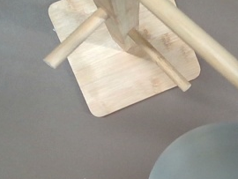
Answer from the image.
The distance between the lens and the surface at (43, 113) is 485 mm.
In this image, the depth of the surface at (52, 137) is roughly 484 mm.
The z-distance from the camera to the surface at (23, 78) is 486 mm.
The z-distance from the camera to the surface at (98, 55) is 470 mm.
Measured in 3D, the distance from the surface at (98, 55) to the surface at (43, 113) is 109 mm.
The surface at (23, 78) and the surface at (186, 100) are 224 mm apart.
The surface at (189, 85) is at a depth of 315 mm.
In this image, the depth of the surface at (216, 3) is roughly 470 mm.
